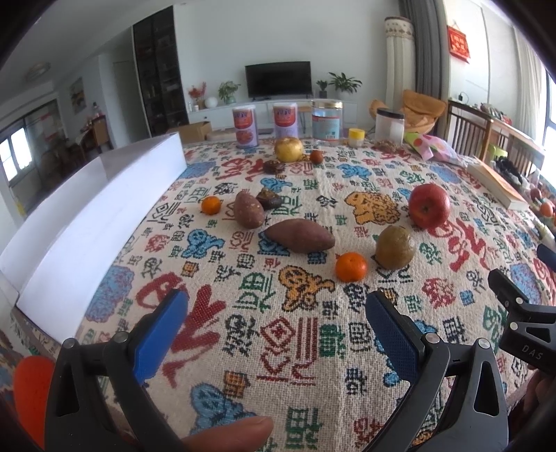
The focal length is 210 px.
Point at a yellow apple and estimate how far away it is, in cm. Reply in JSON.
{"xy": [288, 150], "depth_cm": 43.8}
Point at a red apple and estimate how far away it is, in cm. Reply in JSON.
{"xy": [429, 201], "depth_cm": 23.3}
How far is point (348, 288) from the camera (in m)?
0.211
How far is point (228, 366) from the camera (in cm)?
15.6
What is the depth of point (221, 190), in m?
0.392
